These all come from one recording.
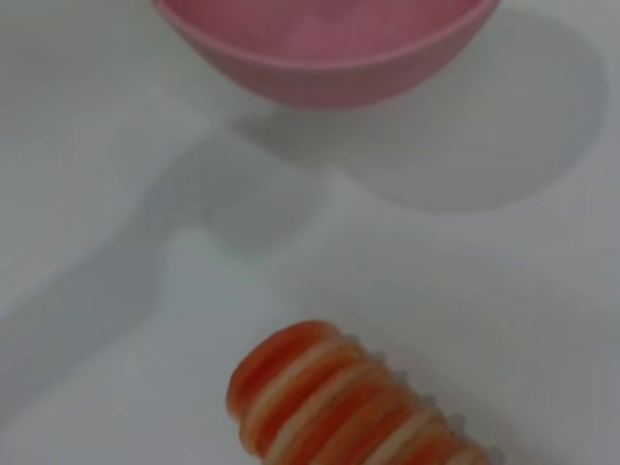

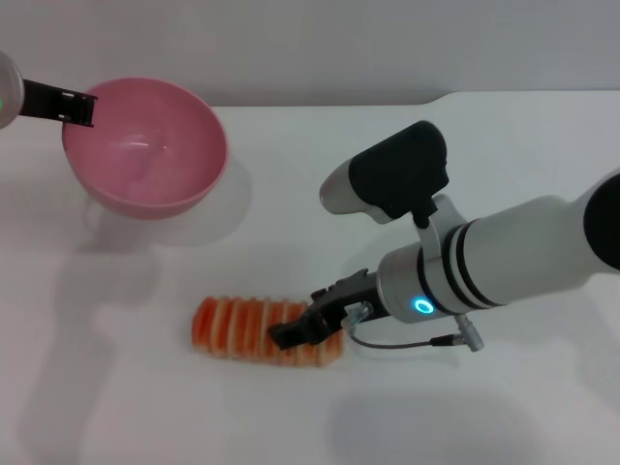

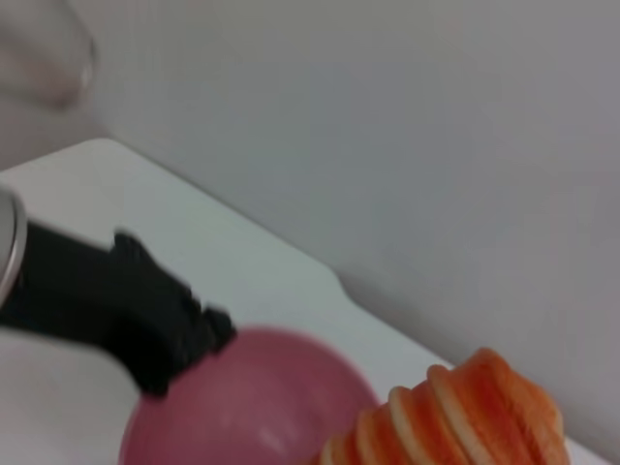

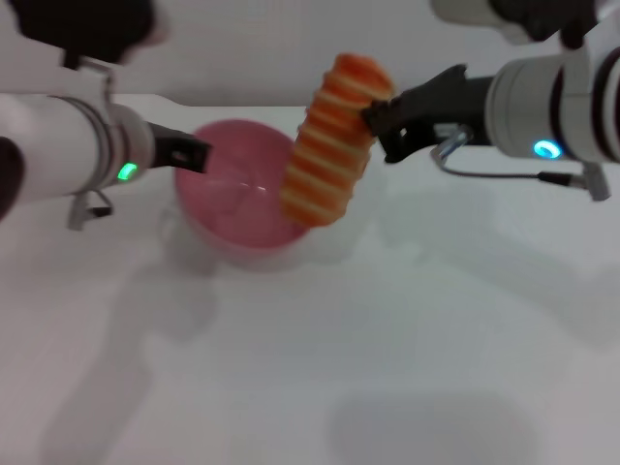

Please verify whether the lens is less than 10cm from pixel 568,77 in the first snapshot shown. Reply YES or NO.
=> NO
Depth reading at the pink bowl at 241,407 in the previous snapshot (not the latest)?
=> 41.1cm
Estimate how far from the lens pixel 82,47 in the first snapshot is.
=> 44.7cm
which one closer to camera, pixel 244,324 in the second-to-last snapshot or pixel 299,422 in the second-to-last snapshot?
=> pixel 299,422 in the second-to-last snapshot
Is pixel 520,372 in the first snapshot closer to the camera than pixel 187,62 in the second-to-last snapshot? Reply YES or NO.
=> YES
